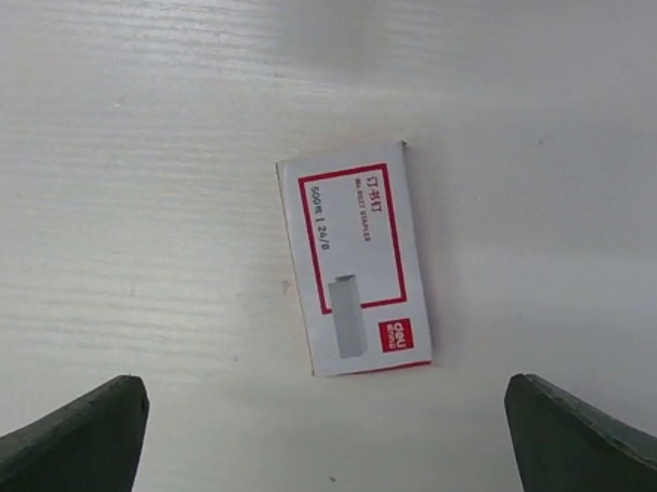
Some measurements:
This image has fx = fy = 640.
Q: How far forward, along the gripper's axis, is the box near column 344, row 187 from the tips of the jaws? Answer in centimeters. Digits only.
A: 7.4
